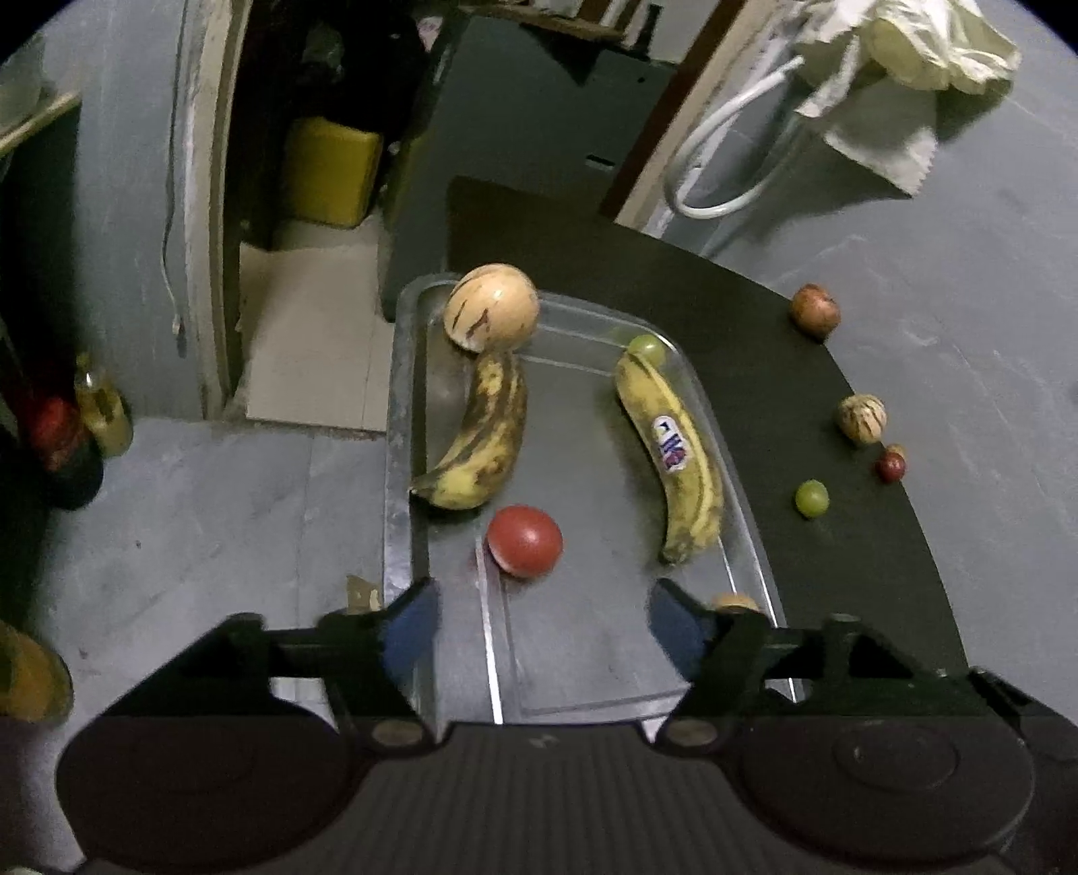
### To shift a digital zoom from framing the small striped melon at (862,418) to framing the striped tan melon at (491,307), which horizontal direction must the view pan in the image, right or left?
left

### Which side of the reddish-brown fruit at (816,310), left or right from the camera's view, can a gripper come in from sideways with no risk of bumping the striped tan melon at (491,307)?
right

